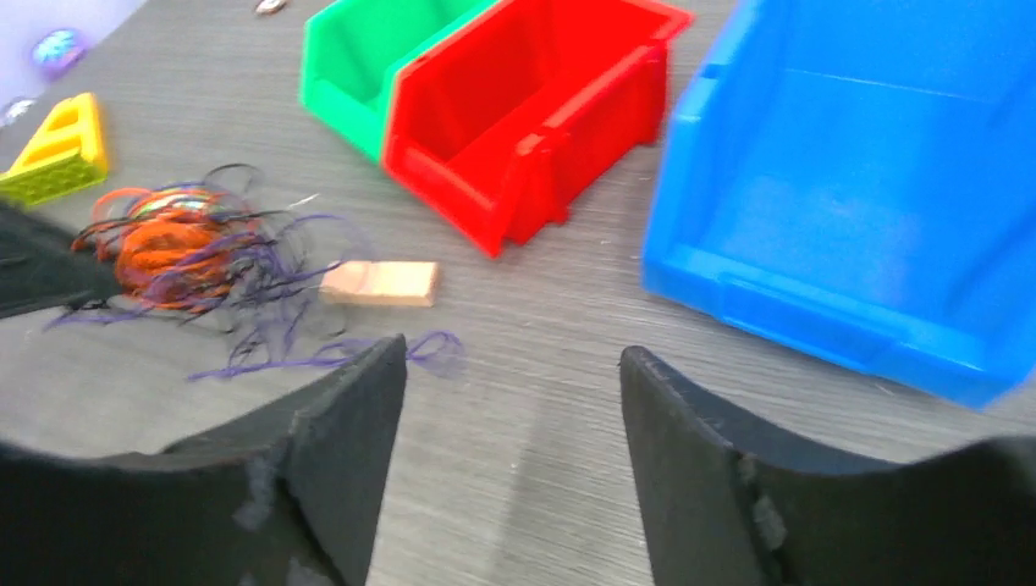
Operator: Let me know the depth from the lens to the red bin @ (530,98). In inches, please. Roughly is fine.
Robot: 16 in
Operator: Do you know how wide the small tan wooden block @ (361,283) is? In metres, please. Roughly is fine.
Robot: 0.03 m
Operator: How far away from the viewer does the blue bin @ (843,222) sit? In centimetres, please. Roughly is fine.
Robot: 30 cm
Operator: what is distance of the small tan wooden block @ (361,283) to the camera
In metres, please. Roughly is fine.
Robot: 0.33 m
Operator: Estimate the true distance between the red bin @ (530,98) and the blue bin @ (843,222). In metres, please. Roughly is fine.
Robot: 0.23 m
